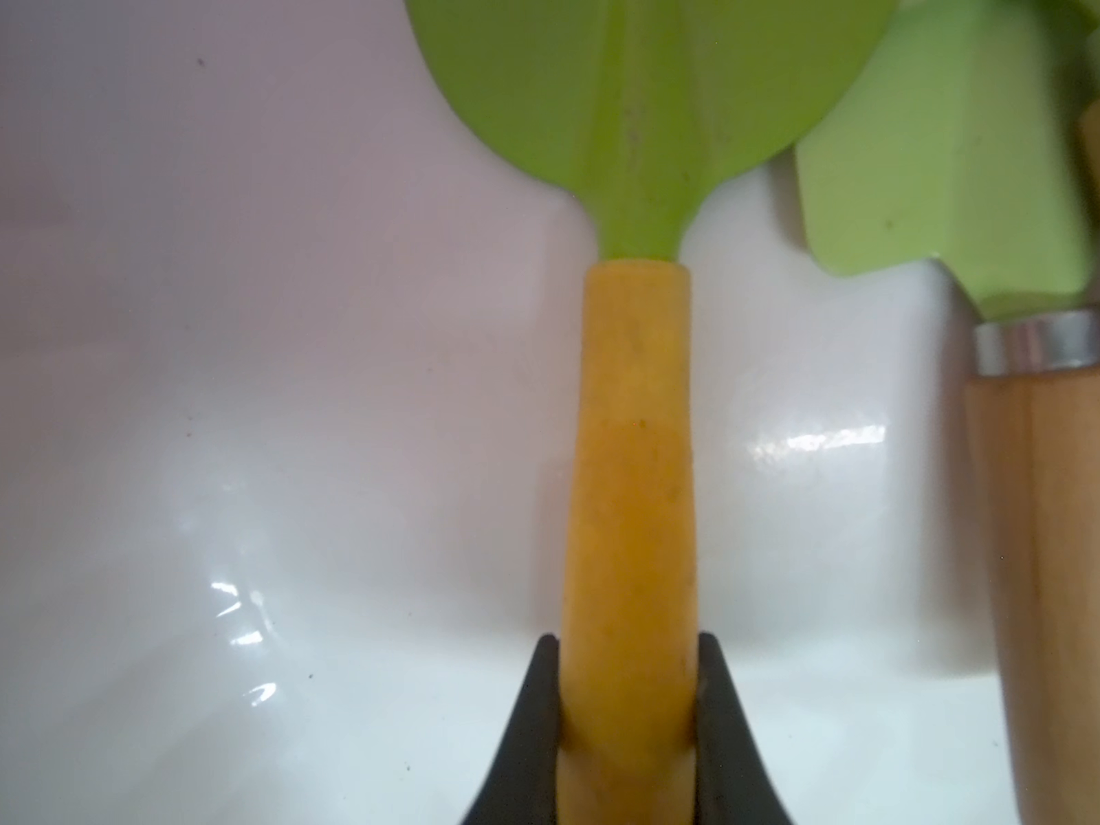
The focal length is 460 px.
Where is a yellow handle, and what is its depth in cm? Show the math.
Location: (629, 586)
Opposite edges: (568, 542), (694, 544)
Size in the image = sqrt((694 - 568)^2 + (544 - 542)^2) = 126 px
True size: about 2.0 cm
Depth = focal length * true size / size in the image = 460 * 2.0 / 126 = 7.3 cm
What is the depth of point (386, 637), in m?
0.114
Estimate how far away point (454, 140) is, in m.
0.079
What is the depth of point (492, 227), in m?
0.083
